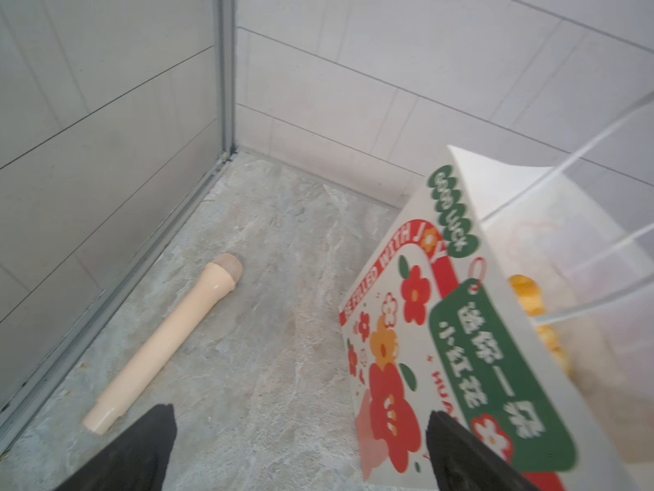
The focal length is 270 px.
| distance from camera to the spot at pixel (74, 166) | 288 mm |
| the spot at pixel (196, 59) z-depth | 439 mm |
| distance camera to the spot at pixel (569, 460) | 125 mm |
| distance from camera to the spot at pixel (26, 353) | 281 mm |
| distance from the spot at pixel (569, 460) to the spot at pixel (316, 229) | 422 mm |
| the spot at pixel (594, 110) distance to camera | 460 mm |
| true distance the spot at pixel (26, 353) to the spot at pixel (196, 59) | 451 mm |
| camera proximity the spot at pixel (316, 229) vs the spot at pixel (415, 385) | the spot at pixel (415, 385) |
